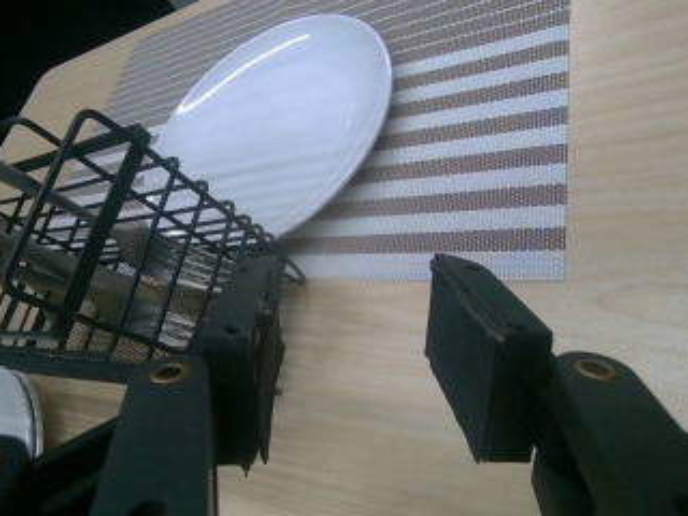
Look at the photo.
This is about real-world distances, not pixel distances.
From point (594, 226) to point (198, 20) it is 43.9 centimetres.
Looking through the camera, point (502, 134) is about 24.7 centimetres away.
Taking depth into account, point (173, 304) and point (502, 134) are 18.8 centimetres apart.
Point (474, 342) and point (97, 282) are 17.1 centimetres apart.
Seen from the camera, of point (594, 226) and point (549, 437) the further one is point (594, 226).
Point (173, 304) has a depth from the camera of 22.5 centimetres.
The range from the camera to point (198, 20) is 47.5 centimetres.
